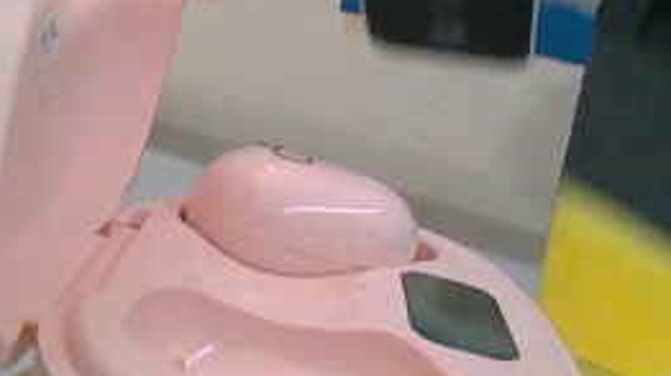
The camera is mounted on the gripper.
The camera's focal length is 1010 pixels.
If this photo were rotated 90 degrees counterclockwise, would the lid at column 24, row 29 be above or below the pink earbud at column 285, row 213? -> Below
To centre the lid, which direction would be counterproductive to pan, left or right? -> Right
